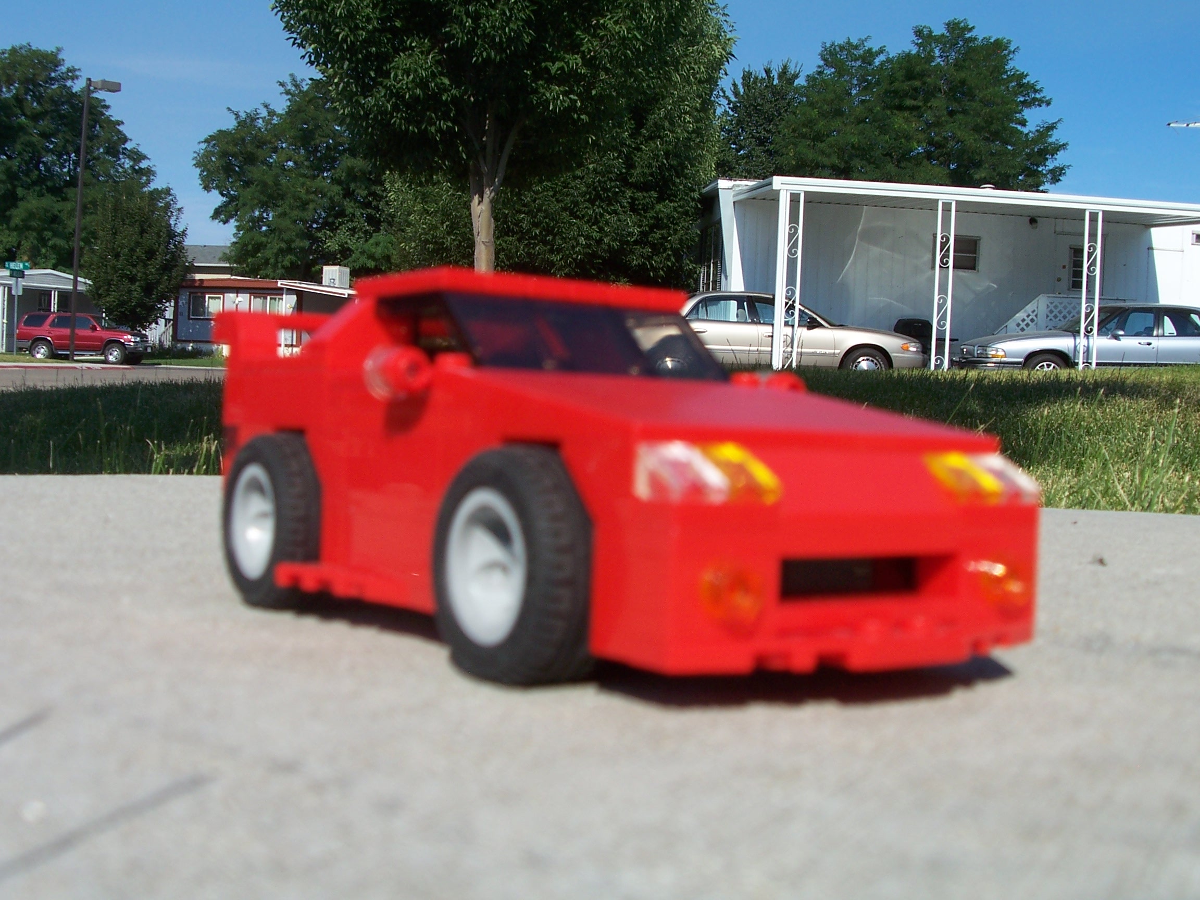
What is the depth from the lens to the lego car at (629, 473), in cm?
24.7
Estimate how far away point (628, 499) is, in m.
0.217
